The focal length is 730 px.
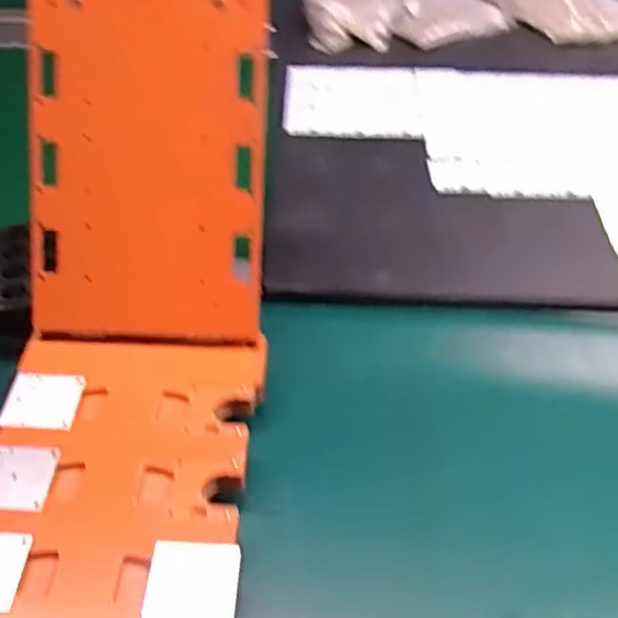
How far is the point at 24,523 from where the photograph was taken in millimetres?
410

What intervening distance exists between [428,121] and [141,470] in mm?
490

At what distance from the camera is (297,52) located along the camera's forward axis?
0.889 m

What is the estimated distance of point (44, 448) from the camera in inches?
17.61

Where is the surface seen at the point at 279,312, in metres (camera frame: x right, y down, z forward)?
(-0.024, 0.003, 0.589)

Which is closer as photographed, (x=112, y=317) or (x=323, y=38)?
(x=112, y=317)

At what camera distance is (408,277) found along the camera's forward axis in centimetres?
60.2

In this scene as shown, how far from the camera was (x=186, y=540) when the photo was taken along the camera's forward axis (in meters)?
0.407

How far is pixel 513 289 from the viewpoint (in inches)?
23.17

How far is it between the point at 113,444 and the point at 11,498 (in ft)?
0.225

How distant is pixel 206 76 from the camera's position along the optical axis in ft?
1.557

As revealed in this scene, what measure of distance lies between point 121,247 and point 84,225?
1.14 inches

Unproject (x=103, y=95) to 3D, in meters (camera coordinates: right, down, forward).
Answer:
(-0.137, -0.142, 0.481)

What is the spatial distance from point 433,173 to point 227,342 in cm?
29.4

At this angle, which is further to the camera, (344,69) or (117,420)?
(344,69)

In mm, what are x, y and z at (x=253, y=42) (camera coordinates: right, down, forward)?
(-36, -173, 475)

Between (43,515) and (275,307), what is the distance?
0.249m

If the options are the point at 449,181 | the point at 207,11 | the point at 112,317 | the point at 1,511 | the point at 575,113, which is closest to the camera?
the point at 1,511

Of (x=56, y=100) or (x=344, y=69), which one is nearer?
(x=56, y=100)

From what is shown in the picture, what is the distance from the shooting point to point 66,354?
0.505 meters

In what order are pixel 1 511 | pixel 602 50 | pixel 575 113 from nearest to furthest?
1. pixel 1 511
2. pixel 575 113
3. pixel 602 50

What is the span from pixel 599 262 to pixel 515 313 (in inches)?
3.16

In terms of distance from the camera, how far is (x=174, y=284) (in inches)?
19.90
